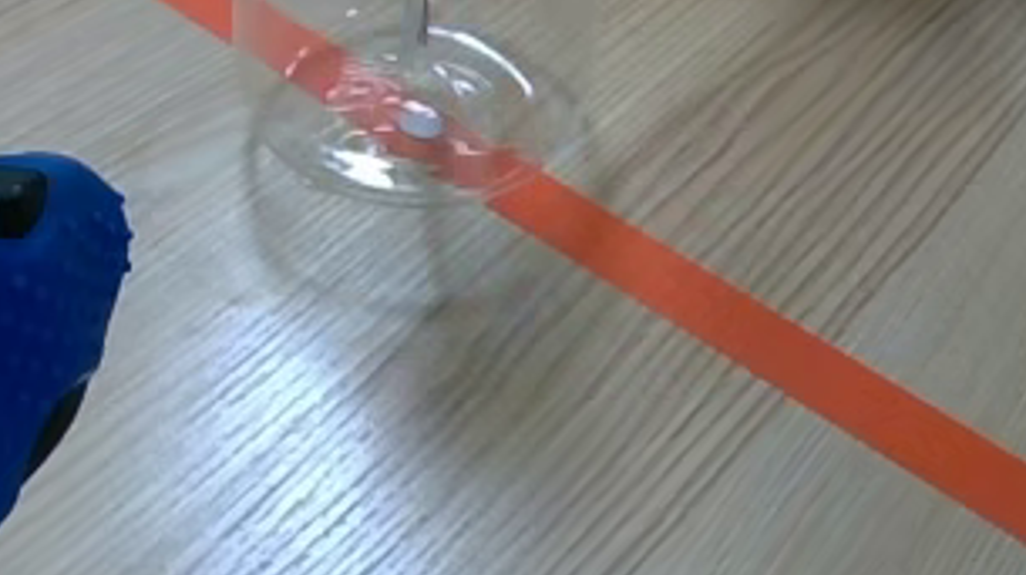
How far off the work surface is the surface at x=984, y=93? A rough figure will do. roughly 0 cm
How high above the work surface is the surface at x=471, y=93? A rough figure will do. roughly 4 cm
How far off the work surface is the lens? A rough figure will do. roughly 25 cm
